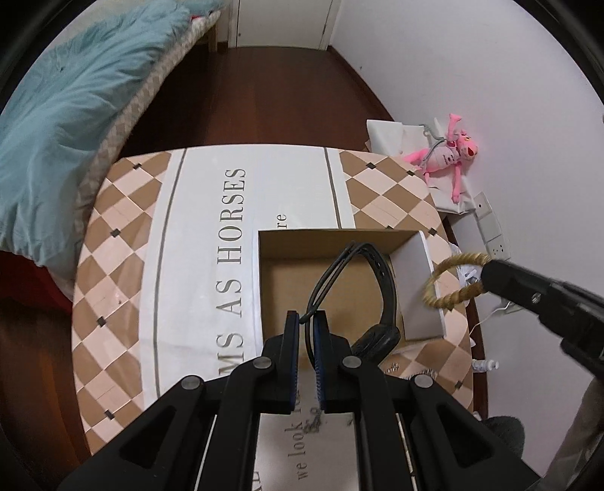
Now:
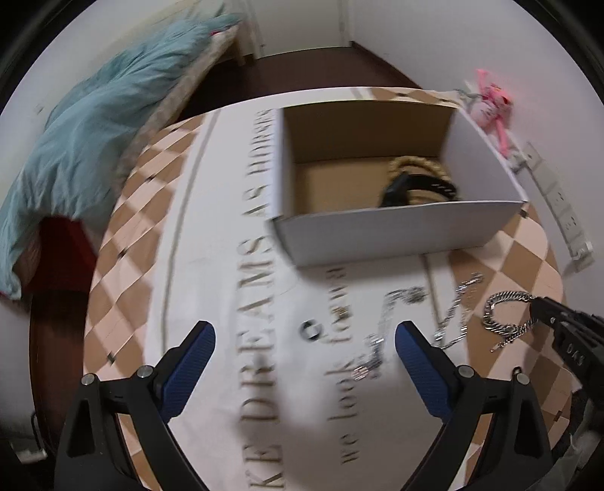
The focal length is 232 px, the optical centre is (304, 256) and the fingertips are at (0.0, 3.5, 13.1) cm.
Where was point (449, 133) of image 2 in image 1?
[404, 244]
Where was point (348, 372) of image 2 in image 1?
[299, 429]
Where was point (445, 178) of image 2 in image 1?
[389, 283]
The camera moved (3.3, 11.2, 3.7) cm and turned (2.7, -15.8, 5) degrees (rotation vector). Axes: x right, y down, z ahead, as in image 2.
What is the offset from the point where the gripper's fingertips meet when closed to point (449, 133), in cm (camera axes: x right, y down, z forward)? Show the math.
Same point in image 1: (404, 244)
Lens distortion: too large to triangulate
Depth ~ 17.9 cm
Right of the camera ~ 14.9 cm
Down from the camera ~ -12.7 cm
From the fingertips = (right, down, depth) - fingertips = (14.9, -12.7, 17.9) - (0.0, 3.5, 13.1) = (14.9, -16.2, 4.8) cm
Would closing now pinch that exact spot? no
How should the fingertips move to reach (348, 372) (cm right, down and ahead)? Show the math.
Same point in image 1: (299, 429)
Lens distortion: too large to triangulate
Depth ~ 14.3 cm
Right of the camera ~ 3.1 cm
Down from the camera ~ 8.0 cm
From the fingertips = (right, down, depth) - fingertips = (3.1, 8.0, 14.3) - (0.0, 3.5, 13.1) = (3.1, 4.5, 1.2) cm
Would closing now pinch that exact spot? no
